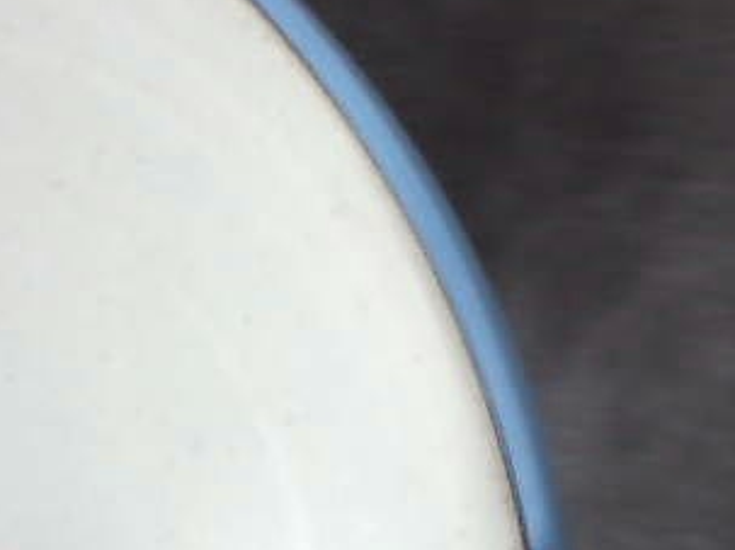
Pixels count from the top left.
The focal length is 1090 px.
<question>The spot at [445, 175]: less than 49cm from camera?</question>
<answer>yep</answer>
<question>ok so the spot at [699, 410] and the spot at [289, 505], which one is further away from the camera in this shot
Use a full sentence.</question>
<answer>Measured from the camera, the farther of the spot at [699, 410] and the spot at [289, 505] is the spot at [699, 410].</answer>
<question>The spot at [229, 165] — depth? Use a full sentence.</question>
<answer>The scene depth at the spot at [229, 165] is 15.1cm.</answer>
<question>The spot at [90, 449] — depth? Use a full sentence.</question>
<answer>The camera sees the spot at [90, 449] at a depth of 16.7cm.</answer>
